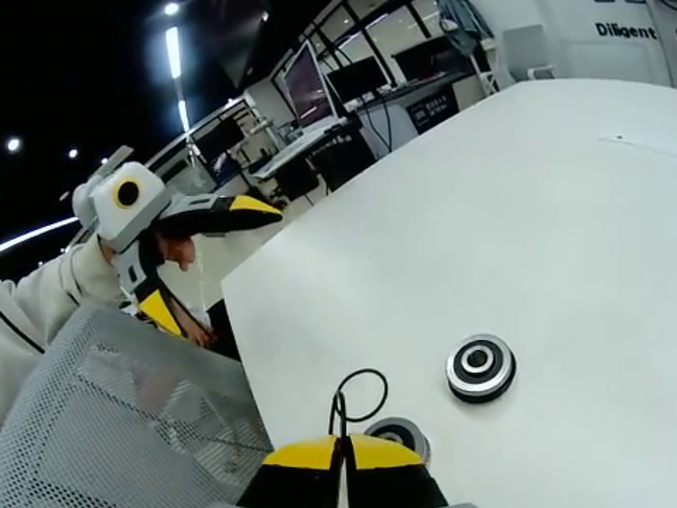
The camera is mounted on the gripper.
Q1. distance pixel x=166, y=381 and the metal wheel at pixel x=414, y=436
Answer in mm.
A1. Around 227 millimetres.

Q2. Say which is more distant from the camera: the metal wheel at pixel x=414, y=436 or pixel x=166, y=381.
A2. Pixel x=166, y=381.

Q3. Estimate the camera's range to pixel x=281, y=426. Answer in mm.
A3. Around 206 millimetres.

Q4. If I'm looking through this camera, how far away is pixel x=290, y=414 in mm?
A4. Around 214 millimetres.

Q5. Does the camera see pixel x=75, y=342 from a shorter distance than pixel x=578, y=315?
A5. No.

